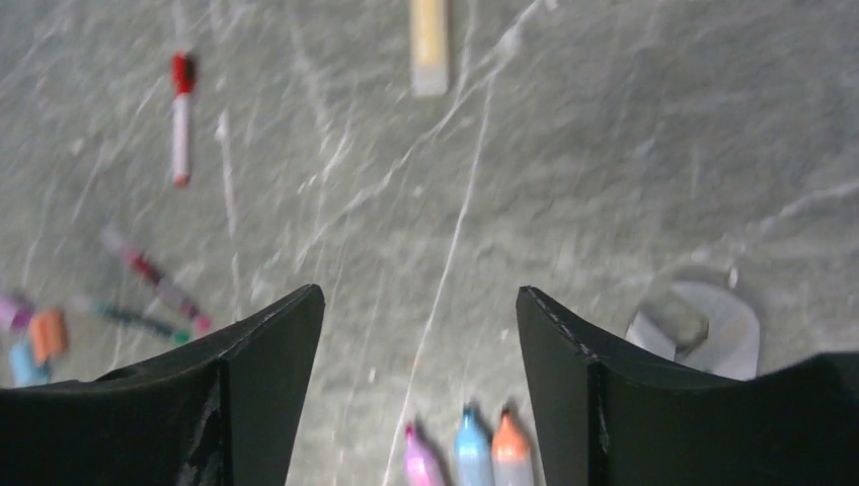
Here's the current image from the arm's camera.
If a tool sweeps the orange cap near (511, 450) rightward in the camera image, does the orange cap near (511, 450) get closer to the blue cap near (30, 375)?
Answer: No
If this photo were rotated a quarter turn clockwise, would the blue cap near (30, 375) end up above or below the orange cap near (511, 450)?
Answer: Above
